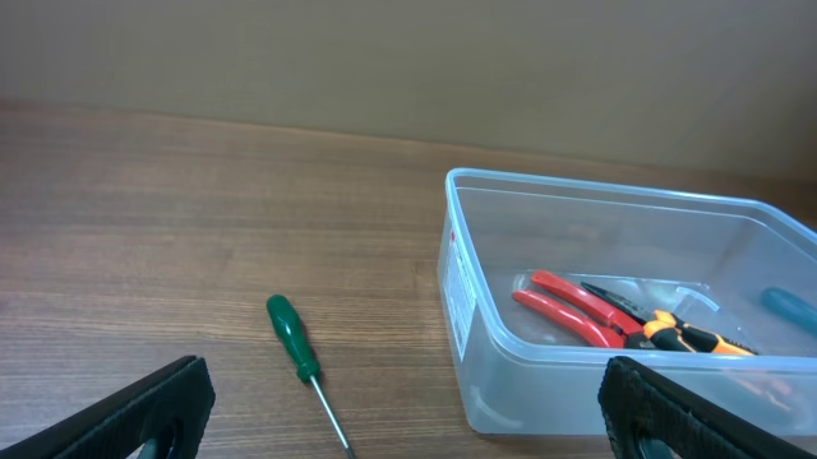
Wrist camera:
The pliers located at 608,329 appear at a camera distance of 32 cm.
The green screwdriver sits 21 cm from the gripper's fingertips.
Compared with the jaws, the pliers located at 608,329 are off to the right.
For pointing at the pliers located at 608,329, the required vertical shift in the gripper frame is down.
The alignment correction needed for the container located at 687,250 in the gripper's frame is 27 cm right and 12 cm down.
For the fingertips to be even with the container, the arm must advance 28 cm.
